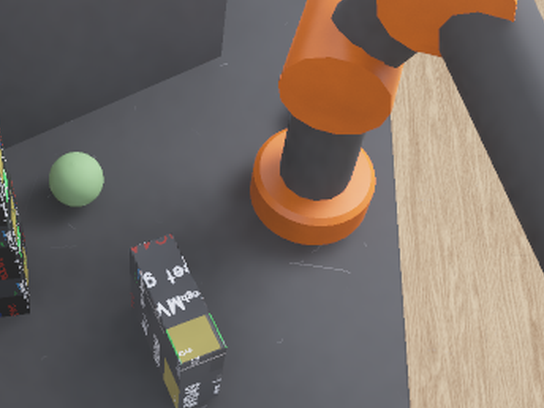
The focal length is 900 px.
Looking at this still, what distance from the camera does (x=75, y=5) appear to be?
23.50 inches

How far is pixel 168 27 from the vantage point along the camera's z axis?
2.216 feet

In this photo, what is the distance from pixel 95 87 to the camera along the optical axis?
2.232ft

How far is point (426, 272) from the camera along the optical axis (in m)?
1.606

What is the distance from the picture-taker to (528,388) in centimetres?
151.5
